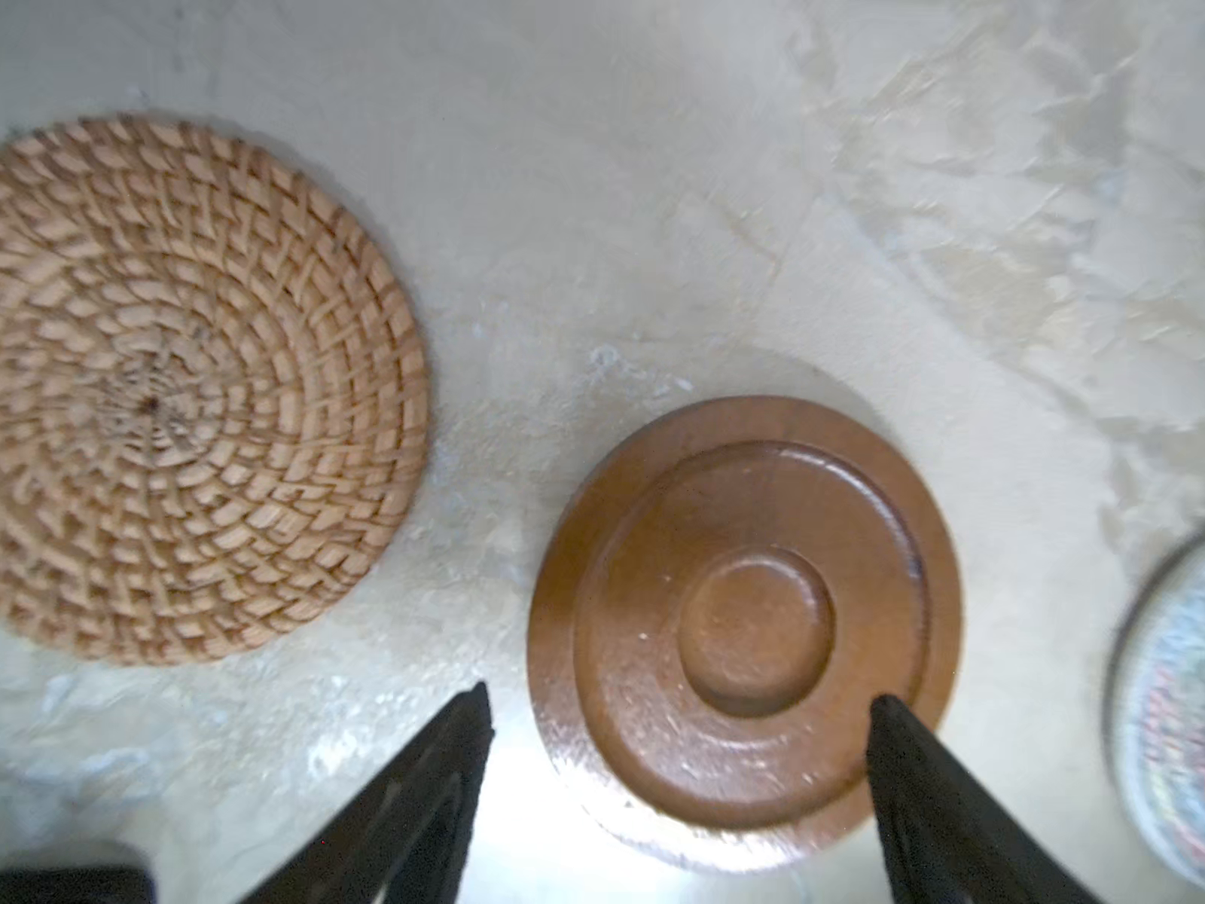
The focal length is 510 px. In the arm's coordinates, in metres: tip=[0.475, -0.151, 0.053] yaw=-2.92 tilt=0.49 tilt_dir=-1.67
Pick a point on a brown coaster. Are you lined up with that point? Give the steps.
Brown coaster: pixel (746, 594)
Spot straight below the gripper: (652, 664)
Offset right in the image ≈ 0.024 m
Offset up in the image ≈ 0.014 m
Image right, in the arm's axes = (cos(yaw), sin(yaw)) = (cos(-2.92), sin(-2.92)) = (-0.976, -0.220)
Image up, in the arm's axes = (-sin(yaw), cos(yaw)) = (0.220, -0.976)
Move = offset right × image right + offset up × image up = 0.024 × (-0.976, -0.220) + 0.014 × (0.220, -0.976) = (-0.020, -0.019) m
New position = tip + move = (0.475, -0.151) + (-0.020, -0.019) = (0.455, -0.170) m
Distance to move = √((-0.020)² + (-0.019)²) = 0.028 m
Lined up (within 0.02 m)? 0.028 ≥ 0.02, so no
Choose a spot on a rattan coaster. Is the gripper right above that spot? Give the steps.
Rattan coaster: pixel (204, 371)
Spot straight below the gripper: (652, 664)
Offset right in the image ≈ -0.096 m
Offset up in the image ≈ 0.064 m
Image right, in the arm's axes = (cos(yaw), sin(yaw)) = (cos(-2.92), sin(-2.92)) = (-0.976, -0.220)
Image up, in the arm's axes = (-sin(yaw), cos(yaw)) = (0.220, -0.976)
Move = offset right × image right + offset up × image up = -0.096 × (-0.976, -0.220) + 0.064 × (0.220, -0.976) = (0.108, -0.041) m
New position = tip + move = (0.475, -0.151) + (0.108, -0.041) = (0.583, -0.192) m
Distance to move = √(0.108² + (-0.041)²) = 0.116 m
Lined up (within 0.02 m)? 0.116 ≥ 0.02, so no
